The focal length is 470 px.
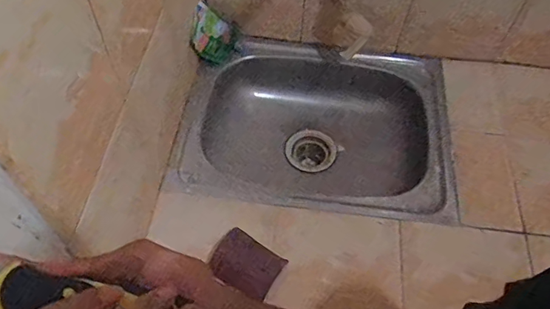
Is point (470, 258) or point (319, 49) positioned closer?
point (470, 258)

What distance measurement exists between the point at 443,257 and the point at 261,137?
460 millimetres

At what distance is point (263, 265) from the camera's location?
2.350 feet

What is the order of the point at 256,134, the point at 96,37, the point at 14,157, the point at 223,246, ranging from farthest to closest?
the point at 256,134 > the point at 223,246 > the point at 96,37 > the point at 14,157

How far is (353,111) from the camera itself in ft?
3.234

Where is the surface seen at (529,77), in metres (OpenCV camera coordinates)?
(0.511, -0.156, 0.950)

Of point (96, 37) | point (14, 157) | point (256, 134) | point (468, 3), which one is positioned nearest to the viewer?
point (14, 157)

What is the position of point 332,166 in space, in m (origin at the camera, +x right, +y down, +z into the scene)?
(0.122, 0.026, 1.003)

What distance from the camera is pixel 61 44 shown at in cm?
42.1

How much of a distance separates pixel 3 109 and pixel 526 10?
0.877 m

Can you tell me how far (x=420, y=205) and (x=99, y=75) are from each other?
1.754ft

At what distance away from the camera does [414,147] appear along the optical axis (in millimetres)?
966

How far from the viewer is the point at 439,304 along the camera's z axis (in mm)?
677

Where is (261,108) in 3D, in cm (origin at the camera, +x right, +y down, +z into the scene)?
(-2.8, -10.0, 101.9)

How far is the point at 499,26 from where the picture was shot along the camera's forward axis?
0.948m

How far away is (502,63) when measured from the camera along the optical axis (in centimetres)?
94.5

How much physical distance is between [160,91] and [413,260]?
51.2 centimetres

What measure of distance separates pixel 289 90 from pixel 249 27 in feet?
0.505

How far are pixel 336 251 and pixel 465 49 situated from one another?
51.3 cm

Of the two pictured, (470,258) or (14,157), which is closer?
(14,157)

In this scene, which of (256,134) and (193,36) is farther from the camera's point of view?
(256,134)

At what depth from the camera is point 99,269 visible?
285mm

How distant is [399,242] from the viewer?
741 millimetres
